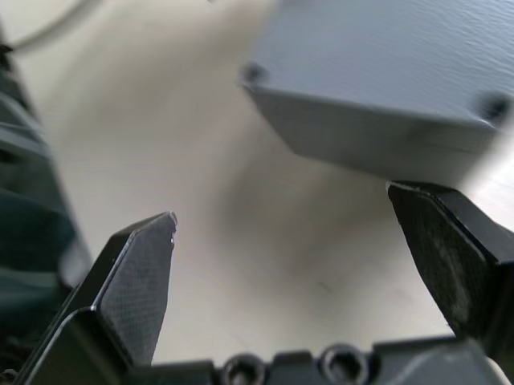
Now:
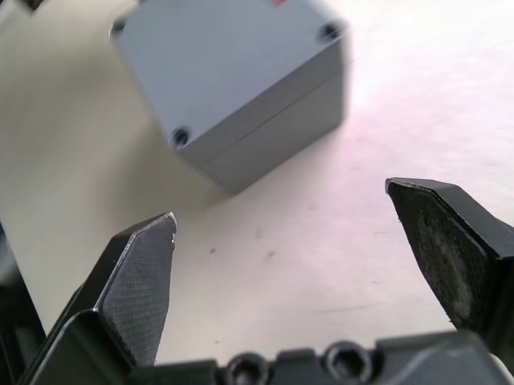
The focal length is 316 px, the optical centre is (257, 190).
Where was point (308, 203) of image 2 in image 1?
hidden
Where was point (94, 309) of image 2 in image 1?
on the gripper
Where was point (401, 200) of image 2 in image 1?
on the gripper
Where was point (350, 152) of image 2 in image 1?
[510, 177]
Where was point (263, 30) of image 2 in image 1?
[434, 25]
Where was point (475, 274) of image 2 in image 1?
on the gripper
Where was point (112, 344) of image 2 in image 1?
on the gripper
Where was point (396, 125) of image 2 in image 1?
out of view
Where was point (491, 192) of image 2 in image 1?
out of view
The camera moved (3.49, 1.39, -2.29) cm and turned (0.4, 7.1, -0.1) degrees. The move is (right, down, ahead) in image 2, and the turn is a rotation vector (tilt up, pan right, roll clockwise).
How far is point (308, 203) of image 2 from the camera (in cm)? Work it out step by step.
Same point in image 1: hidden, so can't triangulate
Depth ≈ 14.6 cm
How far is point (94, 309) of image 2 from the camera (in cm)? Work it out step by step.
Same point in image 1: it moves with the camera, so can't triangulate
Depth ≈ 5.8 cm
